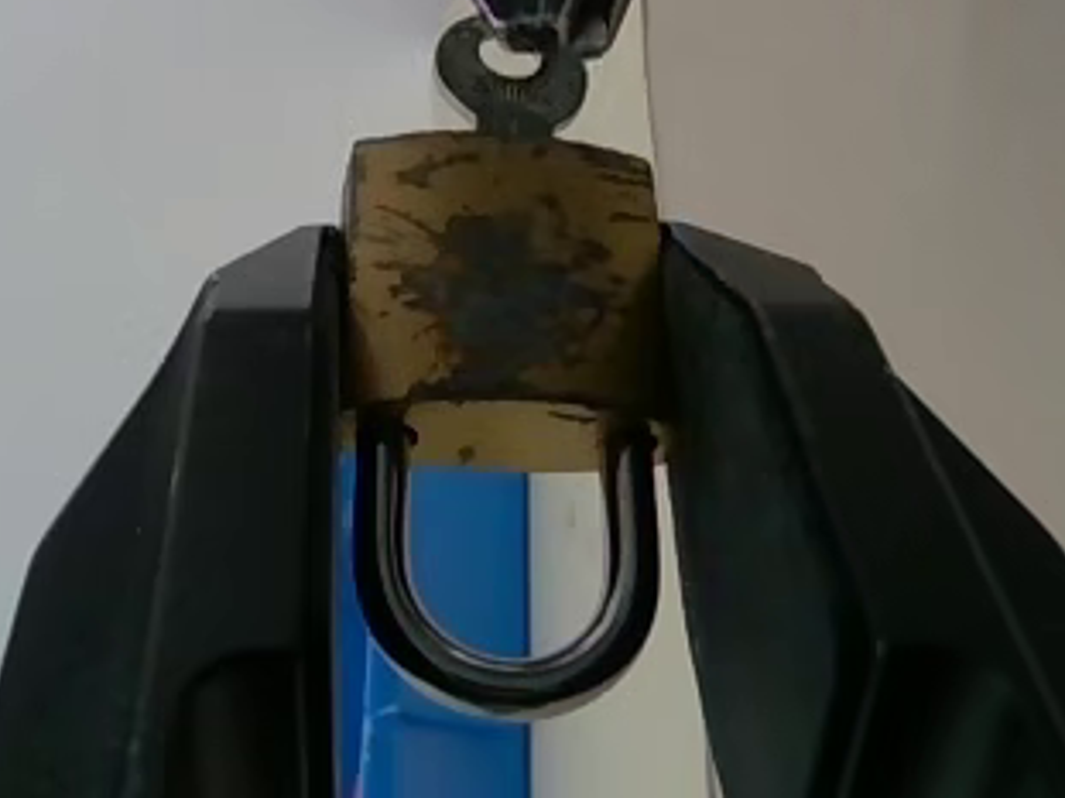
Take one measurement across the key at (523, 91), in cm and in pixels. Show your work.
True span ≈ 1.1 cm
Endpoints: (436, 58), (577, 111)
Span in pixels = √((577 − 436)² + (111 − 58)²) = 151 px
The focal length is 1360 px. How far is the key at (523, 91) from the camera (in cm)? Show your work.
Depth = focal length × true span ÷ span in pixels = 1360 × 1.1 ÷ 151 = 9.9 cm
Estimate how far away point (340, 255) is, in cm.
9.7
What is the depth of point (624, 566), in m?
0.090
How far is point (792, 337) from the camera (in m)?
0.080
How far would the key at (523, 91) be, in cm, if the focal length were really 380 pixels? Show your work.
Depth = focal length × true span ÷ span in pixels = 380 × 1.1 ÷ 151 = 2.8 cm
